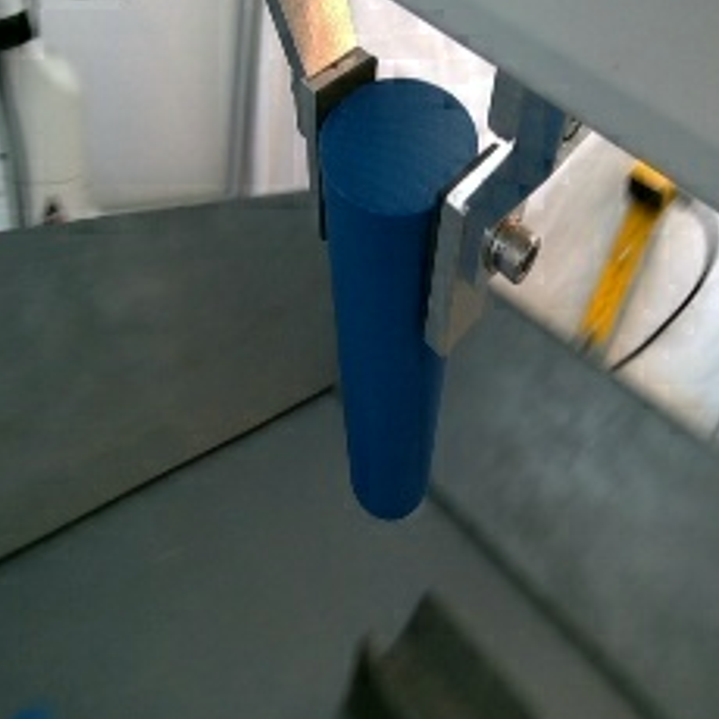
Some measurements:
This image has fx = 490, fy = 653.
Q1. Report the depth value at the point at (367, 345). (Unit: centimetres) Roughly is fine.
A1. approx. 15 cm

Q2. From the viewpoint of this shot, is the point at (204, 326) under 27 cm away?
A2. no

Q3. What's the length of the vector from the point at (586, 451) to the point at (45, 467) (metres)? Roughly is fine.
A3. approx. 0.54 m

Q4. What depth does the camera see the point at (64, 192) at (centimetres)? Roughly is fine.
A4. approx. 57 cm

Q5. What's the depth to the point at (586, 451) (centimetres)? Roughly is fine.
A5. approx. 54 cm

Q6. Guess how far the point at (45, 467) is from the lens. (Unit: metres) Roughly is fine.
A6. approx. 0.43 m

